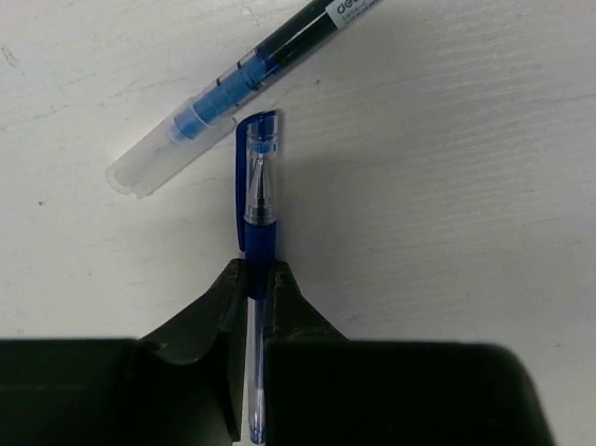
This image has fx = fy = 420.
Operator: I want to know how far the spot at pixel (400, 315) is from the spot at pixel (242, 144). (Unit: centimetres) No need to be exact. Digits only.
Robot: 8
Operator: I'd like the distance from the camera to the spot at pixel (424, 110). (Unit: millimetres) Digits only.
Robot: 121
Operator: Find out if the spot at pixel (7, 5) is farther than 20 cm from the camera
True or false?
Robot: false
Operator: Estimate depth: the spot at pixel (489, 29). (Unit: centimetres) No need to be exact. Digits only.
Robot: 11
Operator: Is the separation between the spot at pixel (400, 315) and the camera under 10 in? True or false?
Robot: true
